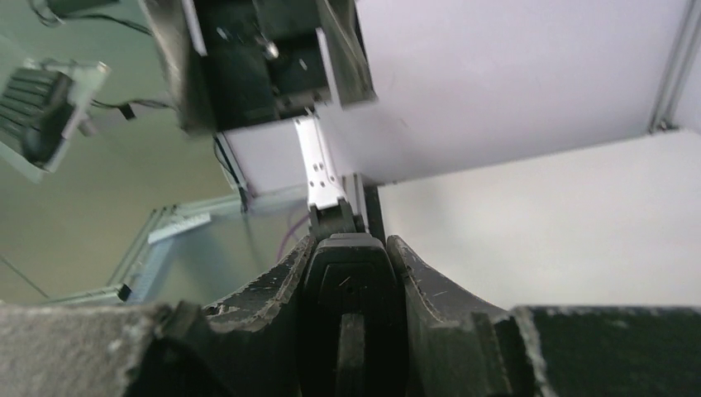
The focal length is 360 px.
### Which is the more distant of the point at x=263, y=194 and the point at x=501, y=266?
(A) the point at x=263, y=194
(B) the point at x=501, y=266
(A) the point at x=263, y=194

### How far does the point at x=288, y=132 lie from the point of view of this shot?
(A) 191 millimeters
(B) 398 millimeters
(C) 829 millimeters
(C) 829 millimeters

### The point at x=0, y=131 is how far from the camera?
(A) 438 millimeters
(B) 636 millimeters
(B) 636 millimeters

